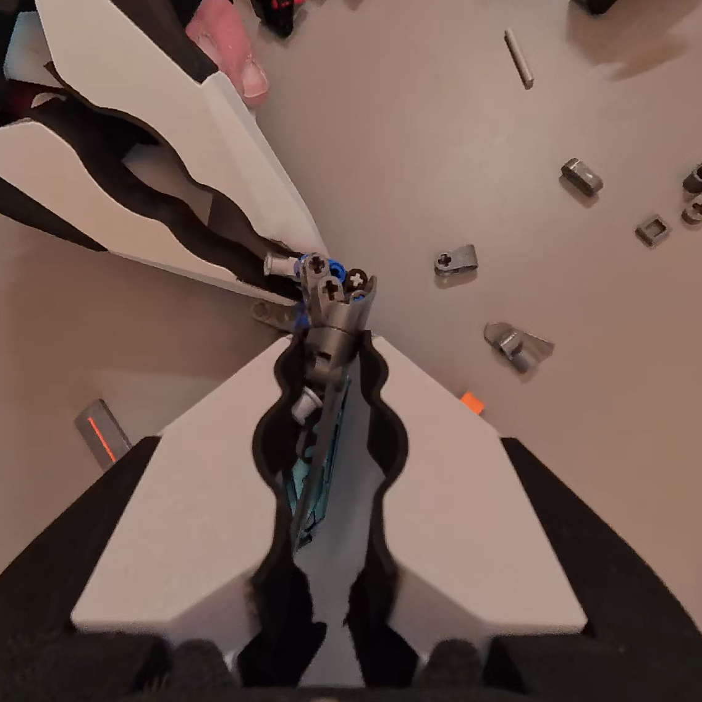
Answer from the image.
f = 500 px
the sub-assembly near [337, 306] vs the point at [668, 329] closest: the sub-assembly near [337, 306]
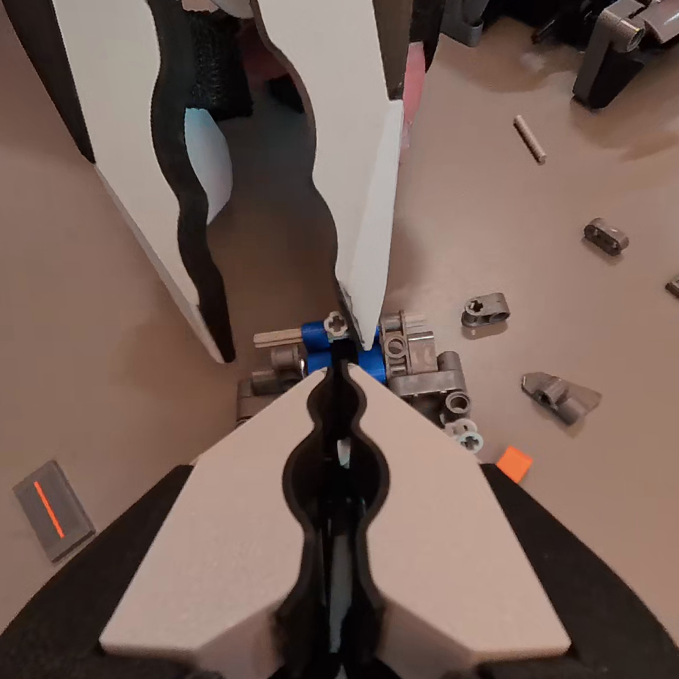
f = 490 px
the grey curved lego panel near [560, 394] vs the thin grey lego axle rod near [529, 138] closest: the grey curved lego panel
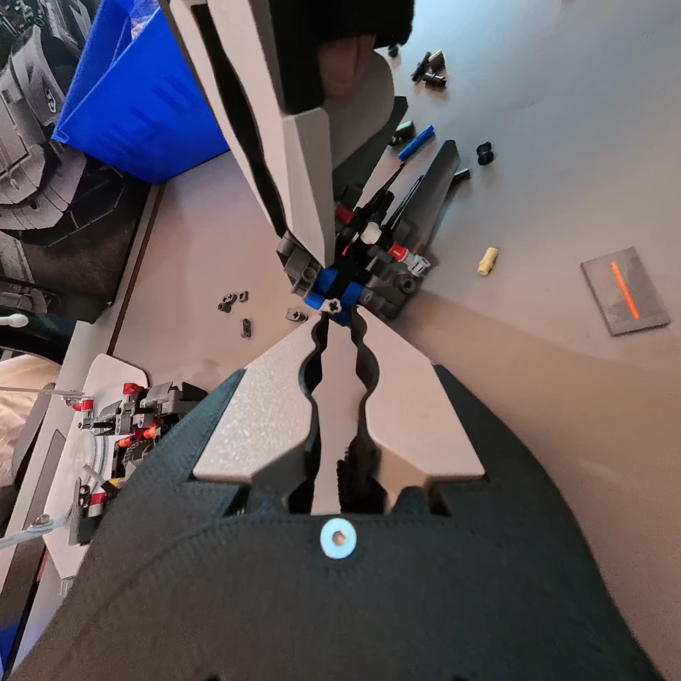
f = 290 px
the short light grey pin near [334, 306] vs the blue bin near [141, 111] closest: the short light grey pin
